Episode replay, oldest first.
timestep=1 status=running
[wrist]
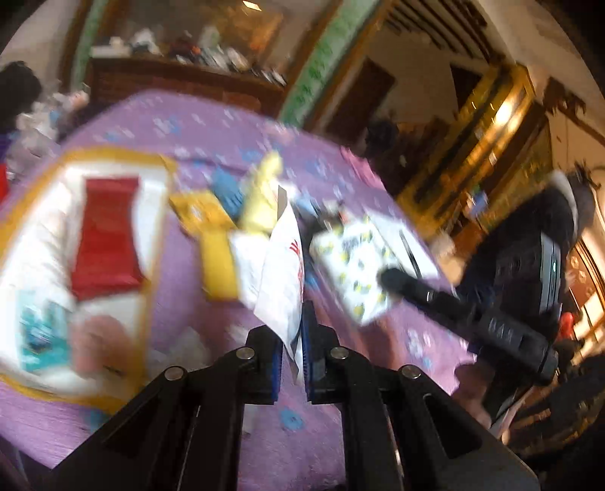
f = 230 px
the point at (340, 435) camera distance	16.4 centimetres
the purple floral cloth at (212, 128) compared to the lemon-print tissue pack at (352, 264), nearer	The lemon-print tissue pack
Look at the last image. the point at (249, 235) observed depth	26.4 centimetres
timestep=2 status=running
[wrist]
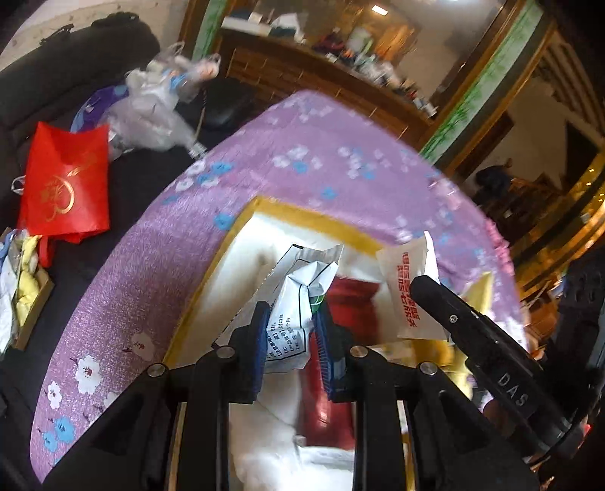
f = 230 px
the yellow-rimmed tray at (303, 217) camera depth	20.6 centimetres
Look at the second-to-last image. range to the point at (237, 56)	90.7 centimetres
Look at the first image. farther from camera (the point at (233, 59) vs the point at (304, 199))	The point at (233, 59)
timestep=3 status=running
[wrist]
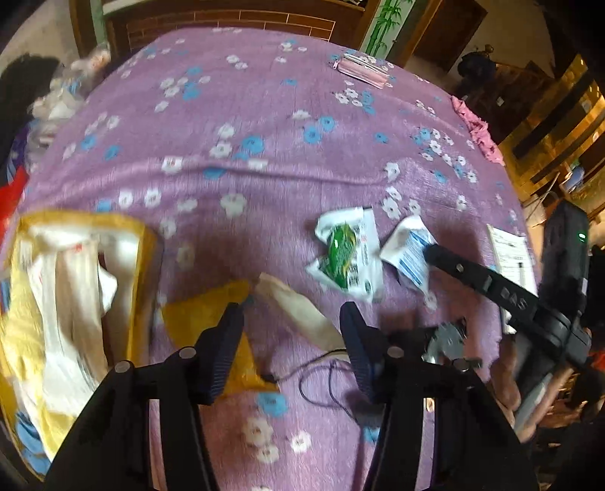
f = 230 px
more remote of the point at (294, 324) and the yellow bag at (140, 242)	The point at (294, 324)
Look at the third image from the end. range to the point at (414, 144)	292.3 centimetres
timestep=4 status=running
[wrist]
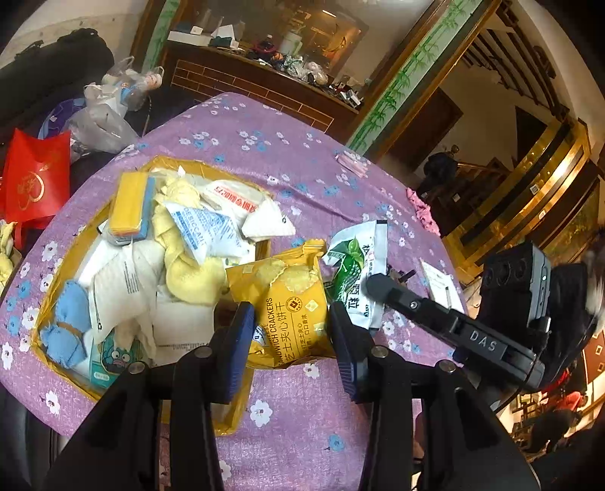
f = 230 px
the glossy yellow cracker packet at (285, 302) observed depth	11.7 centimetres
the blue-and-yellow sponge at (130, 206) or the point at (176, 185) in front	The blue-and-yellow sponge at (130, 206)
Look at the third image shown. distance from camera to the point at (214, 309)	14.8 centimetres
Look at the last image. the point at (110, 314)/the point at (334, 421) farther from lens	The point at (334, 421)
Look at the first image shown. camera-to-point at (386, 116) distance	268.1 centimetres
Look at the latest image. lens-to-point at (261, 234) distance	23.5 centimetres
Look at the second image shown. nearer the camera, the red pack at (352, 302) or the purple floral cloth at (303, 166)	The red pack
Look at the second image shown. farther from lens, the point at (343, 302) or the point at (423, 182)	The point at (423, 182)
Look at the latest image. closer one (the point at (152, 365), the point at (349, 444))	The point at (152, 365)
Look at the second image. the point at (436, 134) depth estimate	105.4 centimetres
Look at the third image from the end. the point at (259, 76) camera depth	92.3 centimetres
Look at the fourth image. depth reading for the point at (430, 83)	91.7 centimetres
